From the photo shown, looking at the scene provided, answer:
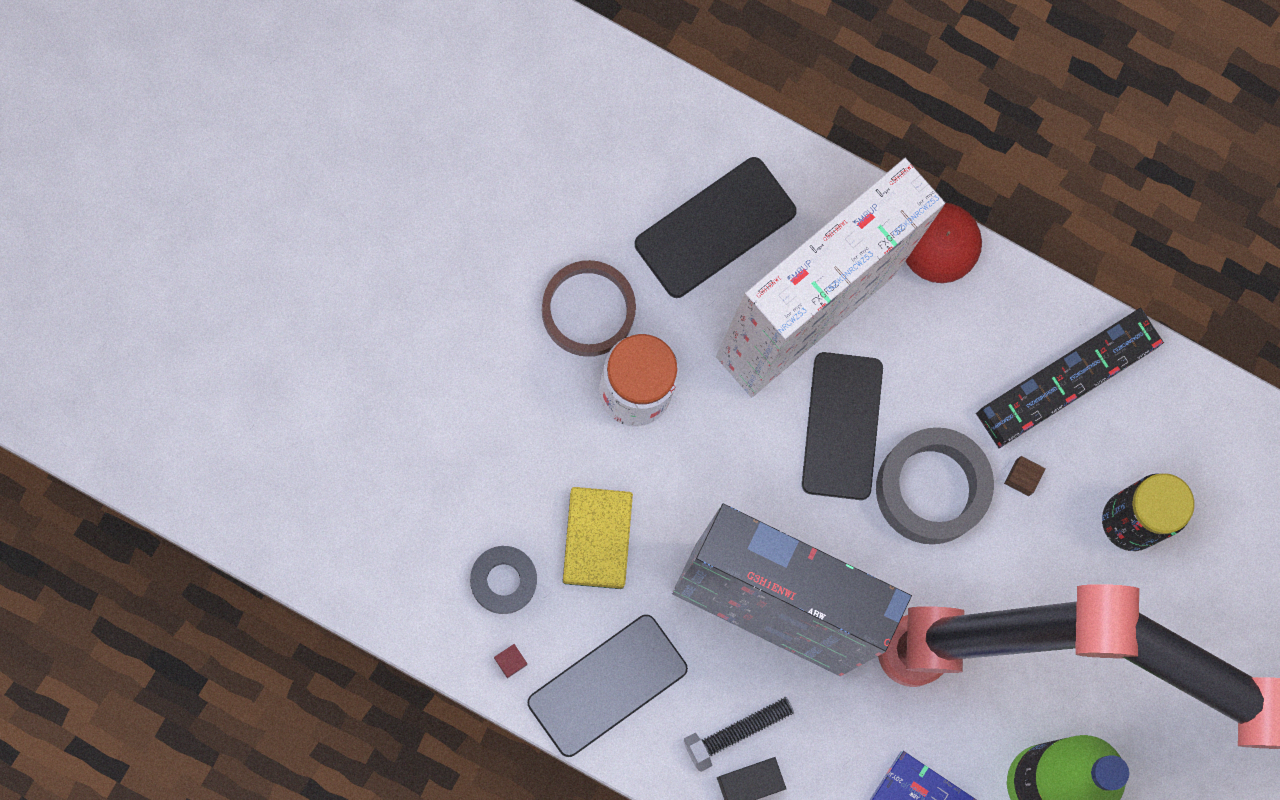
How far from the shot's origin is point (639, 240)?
285.7 centimetres

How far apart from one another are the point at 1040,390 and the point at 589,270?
0.458m

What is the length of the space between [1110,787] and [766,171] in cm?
73.3

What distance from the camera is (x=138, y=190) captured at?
2.846 metres

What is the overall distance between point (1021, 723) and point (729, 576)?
45.7 cm

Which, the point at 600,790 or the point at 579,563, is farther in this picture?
the point at 600,790

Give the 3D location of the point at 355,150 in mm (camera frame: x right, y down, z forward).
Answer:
(-283, -248, 2865)

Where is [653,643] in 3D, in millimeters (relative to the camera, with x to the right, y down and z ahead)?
(13, 236, 2794)

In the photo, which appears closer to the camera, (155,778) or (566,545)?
(566,545)

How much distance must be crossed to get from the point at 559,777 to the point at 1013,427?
85.2 cm

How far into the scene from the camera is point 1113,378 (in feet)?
9.415

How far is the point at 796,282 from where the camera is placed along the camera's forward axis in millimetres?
2538

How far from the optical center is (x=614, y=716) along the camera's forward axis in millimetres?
2780

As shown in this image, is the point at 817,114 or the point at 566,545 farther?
the point at 817,114

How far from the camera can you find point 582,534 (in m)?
2.784

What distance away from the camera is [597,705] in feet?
9.125

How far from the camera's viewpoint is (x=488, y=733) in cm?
340.4
